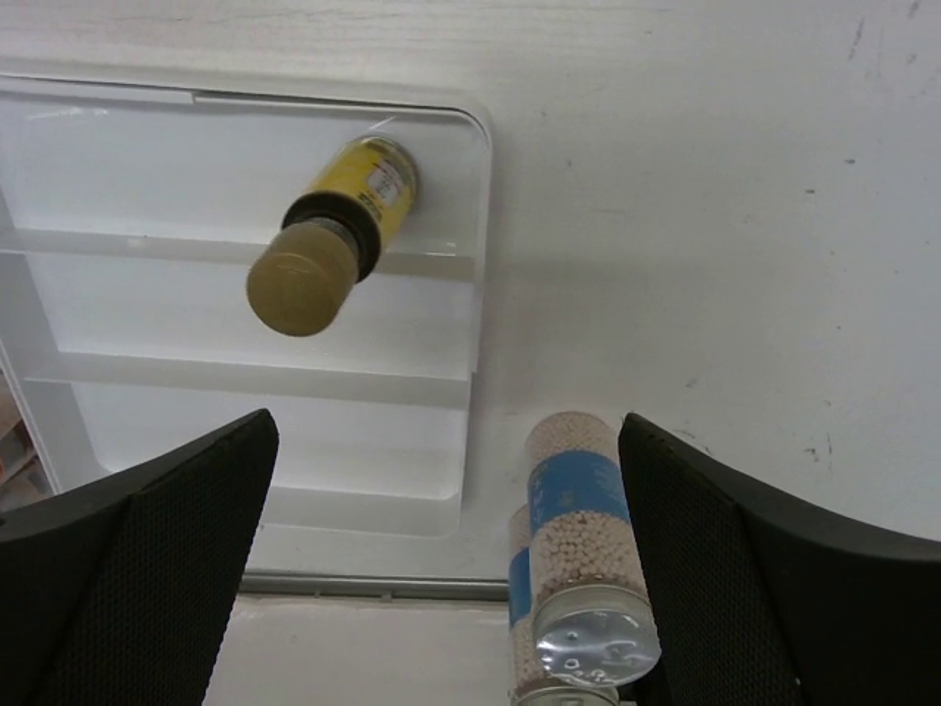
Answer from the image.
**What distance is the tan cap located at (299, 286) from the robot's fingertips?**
0.061 m

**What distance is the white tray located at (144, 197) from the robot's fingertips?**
0.257 m

